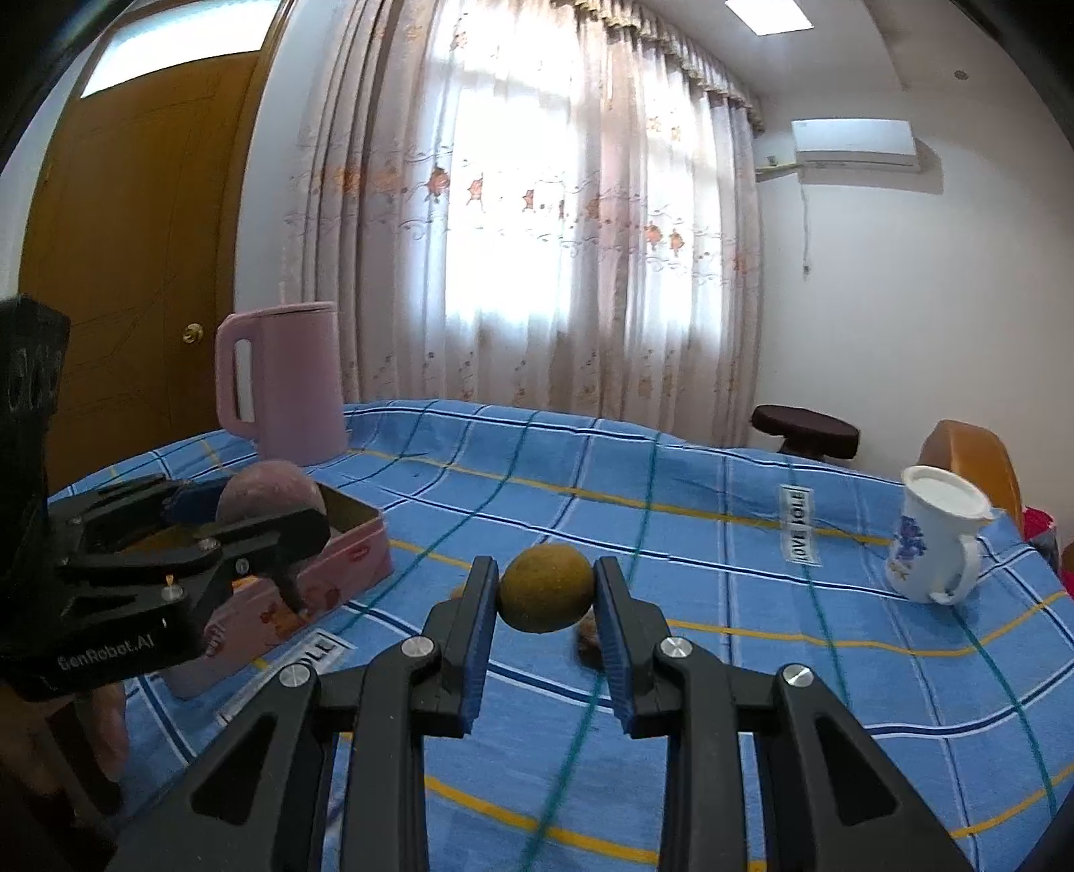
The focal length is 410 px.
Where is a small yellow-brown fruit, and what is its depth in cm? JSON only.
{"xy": [546, 588], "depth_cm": 10.7}
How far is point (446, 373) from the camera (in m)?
1.226
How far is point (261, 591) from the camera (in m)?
0.190
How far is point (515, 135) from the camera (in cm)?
109.5
